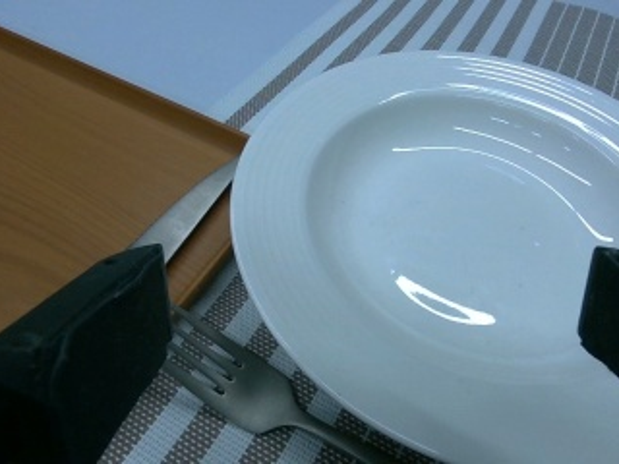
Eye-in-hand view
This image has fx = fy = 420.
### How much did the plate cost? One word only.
Unknown

### Let me know the depth of the surface at (265, 128). Answer in mm. No need to be exact. Leave out the unit.
193

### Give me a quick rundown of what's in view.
A shiny white plate sits on a grey and white striped placemat, with a metal fork and a knife near its edge. A brown wooden-looking tray is on the left. Dark gripper fingers show at the left and right edges of the frame.

### Measure the surface at (265, 128) to the surface at (140, 97), straight line. Answer in mm. No need to be exact. Leave out the unit.
98

### How far from the white plate at (467, 261) is the surface at (496, 205)? Answer in mm. No need to be exact. Leave out the unit.
38

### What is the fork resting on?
The fork is resting on the striped placemat.

### which one closer to camera, the surface at (196, 130) or the white plate at (467, 261)?
white plate at (467, 261)

